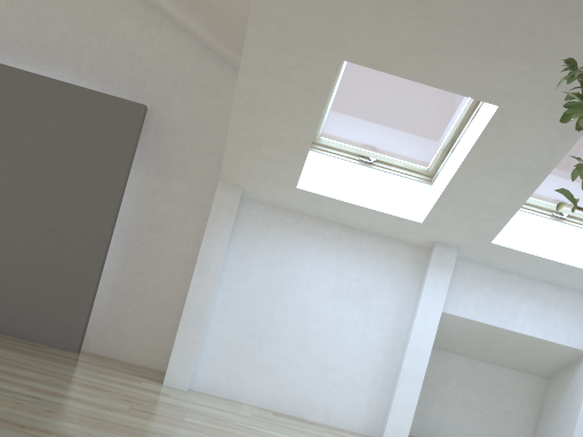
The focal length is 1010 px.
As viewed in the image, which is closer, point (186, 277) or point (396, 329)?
point (396, 329)

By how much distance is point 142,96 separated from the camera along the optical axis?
9.32 meters

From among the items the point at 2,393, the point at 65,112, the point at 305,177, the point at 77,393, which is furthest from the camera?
the point at 65,112

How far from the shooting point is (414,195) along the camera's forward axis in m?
8.15

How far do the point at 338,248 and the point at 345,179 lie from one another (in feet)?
2.19

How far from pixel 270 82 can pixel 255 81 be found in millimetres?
105

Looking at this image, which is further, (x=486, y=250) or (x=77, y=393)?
(x=486, y=250)

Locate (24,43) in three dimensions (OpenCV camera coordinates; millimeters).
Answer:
(-2368, -1545, 9290)

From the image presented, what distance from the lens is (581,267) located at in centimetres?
819

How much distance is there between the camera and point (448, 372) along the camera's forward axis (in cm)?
932

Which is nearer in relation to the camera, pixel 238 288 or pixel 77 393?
pixel 77 393

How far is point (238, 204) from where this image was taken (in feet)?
27.6

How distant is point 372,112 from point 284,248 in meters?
1.50

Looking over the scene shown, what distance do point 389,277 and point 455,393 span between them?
5.13ft

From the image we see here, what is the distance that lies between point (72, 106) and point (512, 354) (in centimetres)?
445

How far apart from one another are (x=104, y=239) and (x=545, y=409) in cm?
429

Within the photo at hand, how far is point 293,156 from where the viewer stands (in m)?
7.67

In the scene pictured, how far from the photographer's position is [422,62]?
6.25m

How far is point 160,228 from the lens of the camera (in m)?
9.26

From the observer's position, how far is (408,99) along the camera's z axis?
289 inches

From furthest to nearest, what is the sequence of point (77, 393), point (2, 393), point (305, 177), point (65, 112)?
point (65, 112) > point (305, 177) > point (77, 393) > point (2, 393)

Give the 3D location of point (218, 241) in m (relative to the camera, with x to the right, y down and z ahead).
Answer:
(-0.59, 0.19, 8.27)

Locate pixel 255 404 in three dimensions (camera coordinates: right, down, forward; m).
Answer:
(-0.30, 1.55, 8.37)
